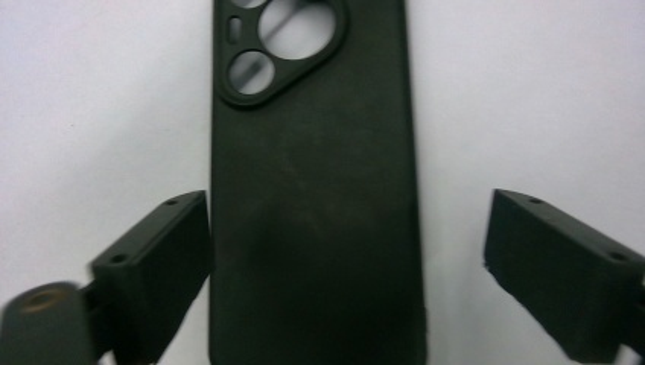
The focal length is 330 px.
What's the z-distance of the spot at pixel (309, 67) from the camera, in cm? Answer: 12.6cm
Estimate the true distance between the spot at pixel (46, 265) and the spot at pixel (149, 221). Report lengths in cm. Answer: 10.0cm
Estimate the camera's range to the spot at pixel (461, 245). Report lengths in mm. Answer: 119mm
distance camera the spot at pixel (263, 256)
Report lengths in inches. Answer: 4.1in
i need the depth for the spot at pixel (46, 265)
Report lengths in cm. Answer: 13.5cm
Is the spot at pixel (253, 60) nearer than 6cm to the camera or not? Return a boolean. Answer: false
